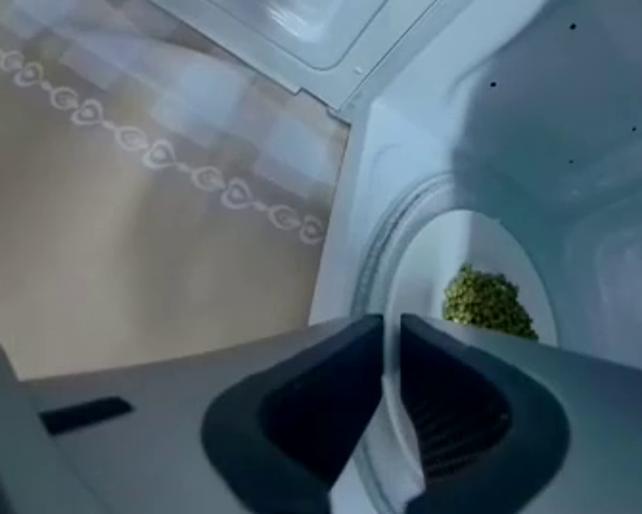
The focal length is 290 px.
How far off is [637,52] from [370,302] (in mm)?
225

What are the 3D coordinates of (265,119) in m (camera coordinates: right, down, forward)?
(-0.040, -0.089, 0.182)

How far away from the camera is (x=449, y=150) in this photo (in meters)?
0.190

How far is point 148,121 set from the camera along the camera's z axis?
0.499 feet

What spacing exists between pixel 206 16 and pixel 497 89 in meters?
0.213

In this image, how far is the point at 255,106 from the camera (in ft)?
0.590

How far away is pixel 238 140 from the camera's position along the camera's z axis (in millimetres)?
174

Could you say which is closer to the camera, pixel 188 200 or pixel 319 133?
pixel 188 200

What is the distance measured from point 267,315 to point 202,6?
200 mm

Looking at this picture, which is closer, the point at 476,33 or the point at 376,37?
the point at 476,33

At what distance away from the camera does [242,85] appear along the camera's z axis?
6.98 inches

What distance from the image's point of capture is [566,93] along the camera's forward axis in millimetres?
133

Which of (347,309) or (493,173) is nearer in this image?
(347,309)

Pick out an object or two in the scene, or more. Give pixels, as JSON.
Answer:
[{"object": "tan mat", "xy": [68, 229]}]

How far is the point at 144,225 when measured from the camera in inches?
5.80

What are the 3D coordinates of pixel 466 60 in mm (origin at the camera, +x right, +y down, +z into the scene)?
(79, -108, 122)

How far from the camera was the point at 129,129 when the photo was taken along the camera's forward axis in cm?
14.7

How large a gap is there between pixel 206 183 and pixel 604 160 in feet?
1.033
